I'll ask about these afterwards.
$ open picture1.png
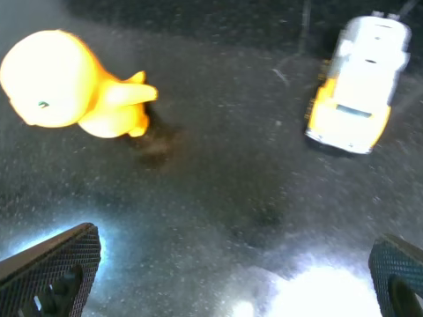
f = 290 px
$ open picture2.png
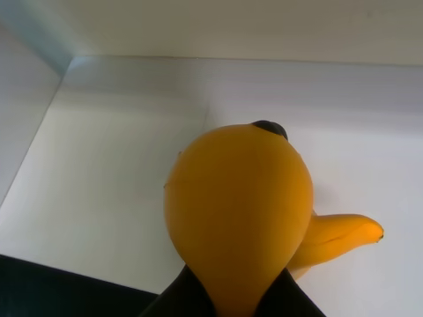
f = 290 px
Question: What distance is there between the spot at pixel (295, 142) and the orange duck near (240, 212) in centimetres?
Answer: approximately 15.3cm

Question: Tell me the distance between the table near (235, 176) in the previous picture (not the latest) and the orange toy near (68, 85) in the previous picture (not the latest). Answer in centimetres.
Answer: approximately 16.7cm

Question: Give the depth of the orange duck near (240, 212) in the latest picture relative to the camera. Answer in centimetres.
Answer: approximately 7.0cm

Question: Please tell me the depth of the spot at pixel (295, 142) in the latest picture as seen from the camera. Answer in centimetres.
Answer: approximately 21.0cm

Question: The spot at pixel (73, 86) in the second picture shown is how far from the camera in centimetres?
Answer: approximately 28.3cm

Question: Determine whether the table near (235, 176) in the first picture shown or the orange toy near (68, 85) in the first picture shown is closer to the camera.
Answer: the orange toy

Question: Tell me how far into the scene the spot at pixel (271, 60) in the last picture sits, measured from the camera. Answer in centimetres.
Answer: approximately 24.5cm

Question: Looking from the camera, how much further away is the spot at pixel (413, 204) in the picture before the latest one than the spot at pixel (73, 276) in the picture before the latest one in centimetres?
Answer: approximately 16.6cm

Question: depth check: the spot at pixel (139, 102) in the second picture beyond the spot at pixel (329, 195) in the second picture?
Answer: yes

